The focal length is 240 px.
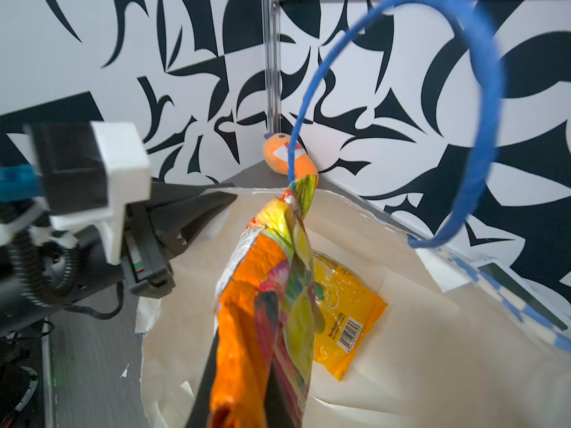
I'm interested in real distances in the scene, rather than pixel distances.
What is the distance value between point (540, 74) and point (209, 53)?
608 millimetres

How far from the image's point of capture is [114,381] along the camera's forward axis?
1.132 ft

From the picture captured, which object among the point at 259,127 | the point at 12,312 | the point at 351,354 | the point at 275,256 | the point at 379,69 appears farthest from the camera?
the point at 259,127

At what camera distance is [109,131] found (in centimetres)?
10.8

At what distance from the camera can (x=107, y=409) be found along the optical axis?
1.053 feet

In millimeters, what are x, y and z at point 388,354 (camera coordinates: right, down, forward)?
(152, 198, 381)

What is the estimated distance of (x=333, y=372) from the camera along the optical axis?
0.354 m

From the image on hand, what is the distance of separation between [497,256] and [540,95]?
0.868 feet

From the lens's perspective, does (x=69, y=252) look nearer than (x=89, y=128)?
No

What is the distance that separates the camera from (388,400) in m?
0.348

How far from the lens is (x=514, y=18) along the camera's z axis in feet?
1.205

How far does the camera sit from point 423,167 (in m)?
0.540

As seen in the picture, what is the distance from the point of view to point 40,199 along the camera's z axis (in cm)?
11.0

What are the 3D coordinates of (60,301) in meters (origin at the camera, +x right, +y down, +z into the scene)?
(-0.162, 0.059, 0.153)

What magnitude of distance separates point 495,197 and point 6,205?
0.623m

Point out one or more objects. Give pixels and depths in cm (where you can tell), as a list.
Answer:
- orange packet (246, 334): 6.7 cm
- paper bag (447, 352)

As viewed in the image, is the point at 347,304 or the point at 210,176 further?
the point at 210,176

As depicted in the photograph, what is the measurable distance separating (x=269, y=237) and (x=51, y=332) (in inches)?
21.70
